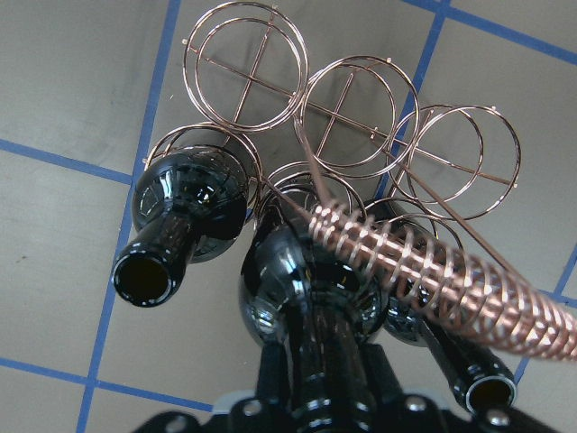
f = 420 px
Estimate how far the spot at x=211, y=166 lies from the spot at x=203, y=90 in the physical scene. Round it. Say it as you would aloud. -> Seventeen centimetres
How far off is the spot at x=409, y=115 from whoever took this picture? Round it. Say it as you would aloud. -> Forty-one centimetres
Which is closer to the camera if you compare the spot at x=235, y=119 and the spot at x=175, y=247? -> The spot at x=175, y=247
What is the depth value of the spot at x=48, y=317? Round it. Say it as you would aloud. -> Forty-five centimetres
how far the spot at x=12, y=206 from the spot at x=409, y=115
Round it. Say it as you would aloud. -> Forty centimetres
